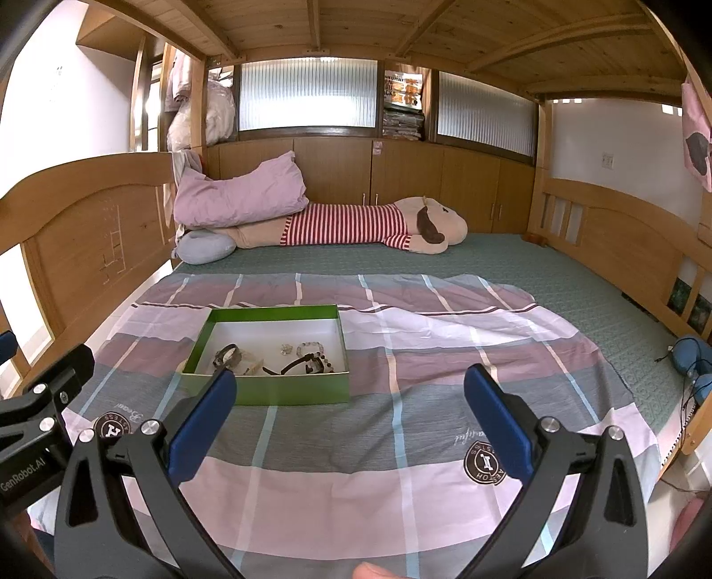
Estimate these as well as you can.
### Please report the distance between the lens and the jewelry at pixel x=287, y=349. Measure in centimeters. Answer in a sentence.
The jewelry at pixel x=287, y=349 appears at a camera distance of 53.6 cm.

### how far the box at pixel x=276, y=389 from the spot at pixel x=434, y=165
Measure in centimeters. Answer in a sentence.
The distance of the box at pixel x=276, y=389 from the spot at pixel x=434, y=165 is about 130.4 cm.

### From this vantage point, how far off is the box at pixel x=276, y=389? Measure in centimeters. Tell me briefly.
The depth of the box at pixel x=276, y=389 is 39.2 cm.

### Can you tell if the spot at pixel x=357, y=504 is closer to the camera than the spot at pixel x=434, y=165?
yes

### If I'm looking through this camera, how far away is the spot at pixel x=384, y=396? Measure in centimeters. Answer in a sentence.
The camera is separated from the spot at pixel x=384, y=396 by 44.0 cm.

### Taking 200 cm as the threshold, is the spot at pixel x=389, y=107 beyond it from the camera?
no

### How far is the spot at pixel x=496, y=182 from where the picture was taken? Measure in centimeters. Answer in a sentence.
In this image, the depth of the spot at pixel x=496, y=182 is roughly 133.4 cm.

